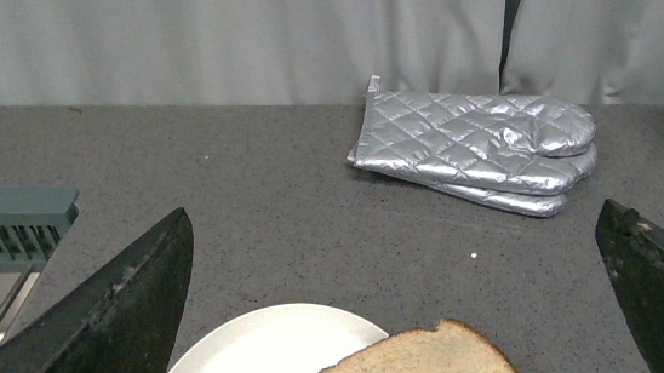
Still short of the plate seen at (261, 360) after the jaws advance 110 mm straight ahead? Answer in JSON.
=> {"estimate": true}
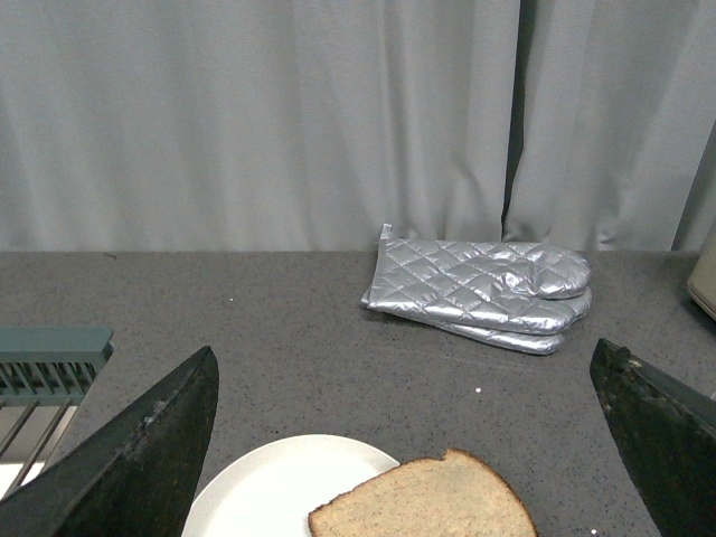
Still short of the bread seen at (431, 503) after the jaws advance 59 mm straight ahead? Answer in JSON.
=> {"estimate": true}
